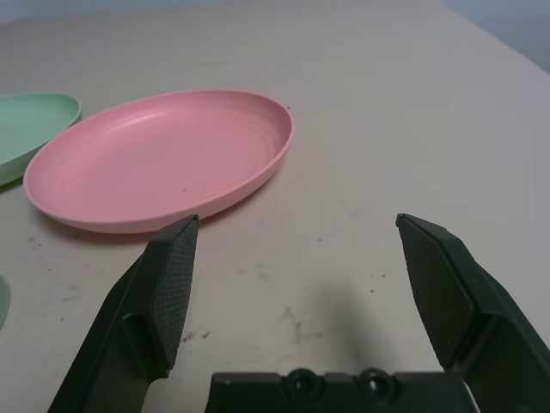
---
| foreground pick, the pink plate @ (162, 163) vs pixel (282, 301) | Pixel (282, 301). |
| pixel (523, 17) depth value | 76 centimeters. |
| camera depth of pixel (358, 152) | 24 centimeters. |
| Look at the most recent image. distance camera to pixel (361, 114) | 29 centimeters. |
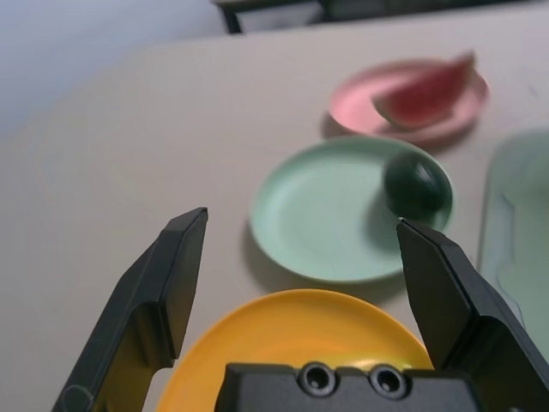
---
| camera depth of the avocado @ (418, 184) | 28 centimeters. |
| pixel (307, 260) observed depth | 29 centimeters. |
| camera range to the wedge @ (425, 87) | 36 centimeters. |
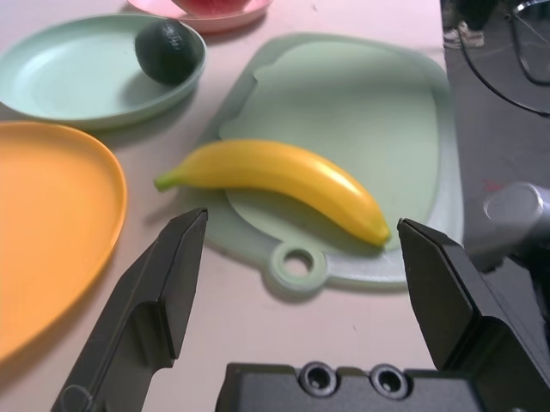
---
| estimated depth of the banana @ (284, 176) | 22 centimeters. |
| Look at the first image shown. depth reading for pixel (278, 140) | 25 centimeters. |
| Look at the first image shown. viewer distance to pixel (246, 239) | 19 centimeters. |
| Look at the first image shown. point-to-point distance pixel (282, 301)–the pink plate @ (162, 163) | 14 centimeters. |
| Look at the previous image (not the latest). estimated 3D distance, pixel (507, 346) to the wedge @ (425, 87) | 35 centimeters. |
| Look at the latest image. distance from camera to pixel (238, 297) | 20 centimeters. |
